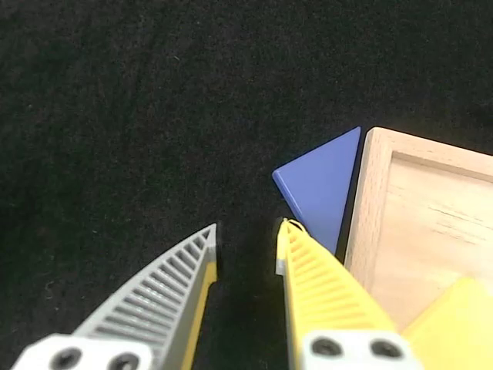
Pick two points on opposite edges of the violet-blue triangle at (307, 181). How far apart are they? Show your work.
Real size ≈ 3.4 cm
Opposite edges: (272, 174), (348, 190)
Apparent size = √((348 - 272)² + (190 - 174)²) = 78 px
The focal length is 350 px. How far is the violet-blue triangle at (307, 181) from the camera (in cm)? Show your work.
Distance = focal length × real size / apparent size = 350 × 3.4 / 78 = 15.3 cm
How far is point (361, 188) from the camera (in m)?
0.161
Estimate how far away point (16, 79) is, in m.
0.161
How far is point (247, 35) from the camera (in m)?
0.177
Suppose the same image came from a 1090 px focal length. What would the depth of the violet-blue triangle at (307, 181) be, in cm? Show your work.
Distance = focal length × real size / apparent size = 1090 × 3.4 / 78 = 47.5 cm
